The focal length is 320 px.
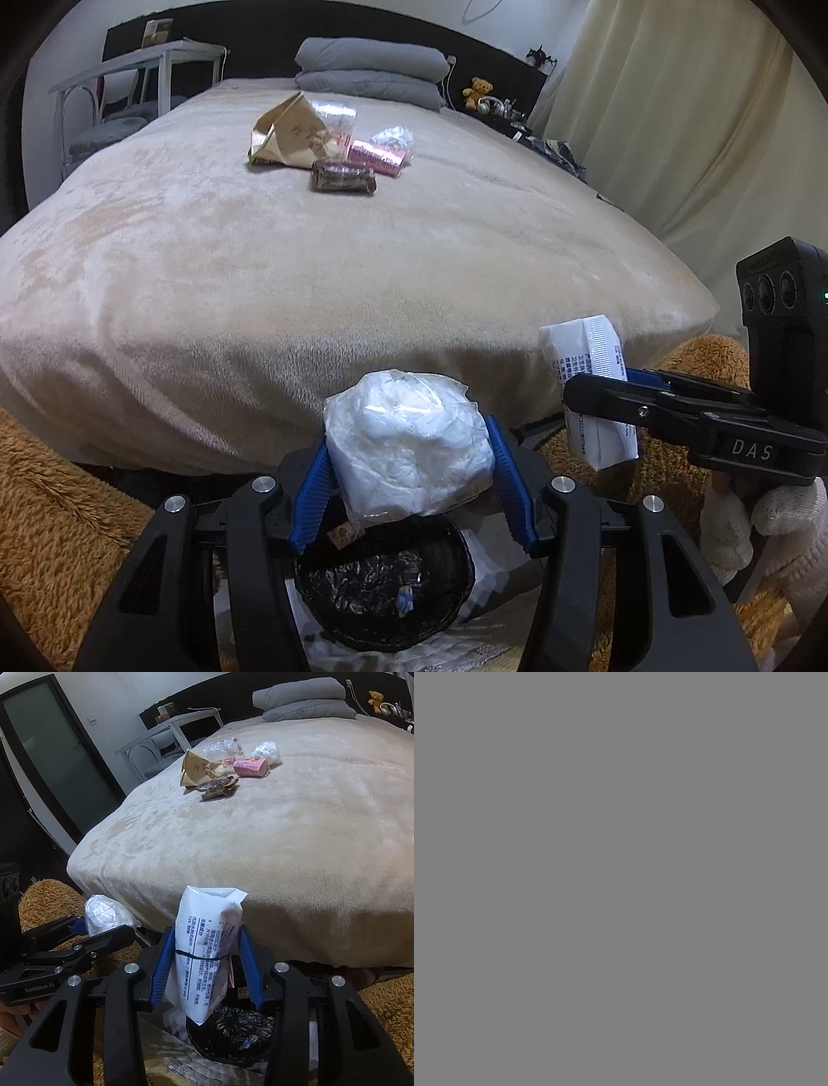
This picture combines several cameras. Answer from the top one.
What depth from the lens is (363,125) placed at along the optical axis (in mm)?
506

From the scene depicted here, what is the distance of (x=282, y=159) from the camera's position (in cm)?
26.3

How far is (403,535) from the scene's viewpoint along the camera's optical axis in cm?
49.0

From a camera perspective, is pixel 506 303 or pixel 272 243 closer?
pixel 272 243

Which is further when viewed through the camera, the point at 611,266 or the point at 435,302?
the point at 611,266

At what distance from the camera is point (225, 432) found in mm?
169

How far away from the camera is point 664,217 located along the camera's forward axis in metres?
1.056

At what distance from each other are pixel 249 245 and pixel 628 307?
1.333ft

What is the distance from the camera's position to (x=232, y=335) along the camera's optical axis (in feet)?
0.480

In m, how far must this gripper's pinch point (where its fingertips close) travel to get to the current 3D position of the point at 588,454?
0.085

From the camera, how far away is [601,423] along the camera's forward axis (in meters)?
0.132

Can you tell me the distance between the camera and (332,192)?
0.849ft

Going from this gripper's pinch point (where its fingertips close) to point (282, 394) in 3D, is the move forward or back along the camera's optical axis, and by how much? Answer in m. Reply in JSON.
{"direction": "forward", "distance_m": 0.038}

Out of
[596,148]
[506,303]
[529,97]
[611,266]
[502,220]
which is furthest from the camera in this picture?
[529,97]

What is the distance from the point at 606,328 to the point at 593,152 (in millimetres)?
1945

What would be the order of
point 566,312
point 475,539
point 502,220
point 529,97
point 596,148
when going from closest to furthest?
point 566,312 < point 502,220 < point 475,539 < point 596,148 < point 529,97

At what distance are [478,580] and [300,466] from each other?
59.2 centimetres

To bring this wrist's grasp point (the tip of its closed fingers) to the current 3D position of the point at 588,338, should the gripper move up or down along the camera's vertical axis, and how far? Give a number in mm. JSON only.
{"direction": "up", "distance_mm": 38}

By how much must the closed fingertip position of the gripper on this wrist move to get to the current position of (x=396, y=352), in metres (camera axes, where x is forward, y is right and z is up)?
(0.060, -0.012, 0.030)

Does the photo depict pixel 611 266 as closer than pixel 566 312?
No

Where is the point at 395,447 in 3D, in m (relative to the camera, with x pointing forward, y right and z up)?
(0.084, -0.006, -0.028)

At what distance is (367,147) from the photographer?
1.014 feet

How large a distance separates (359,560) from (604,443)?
1.581ft

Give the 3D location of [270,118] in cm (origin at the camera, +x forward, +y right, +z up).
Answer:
(24.5, -15.1, 23.7)

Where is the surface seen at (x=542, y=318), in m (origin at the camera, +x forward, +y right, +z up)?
(0.255, 0.107, 0.023)

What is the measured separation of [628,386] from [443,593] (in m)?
0.433

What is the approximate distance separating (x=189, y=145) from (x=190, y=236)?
0.243 meters
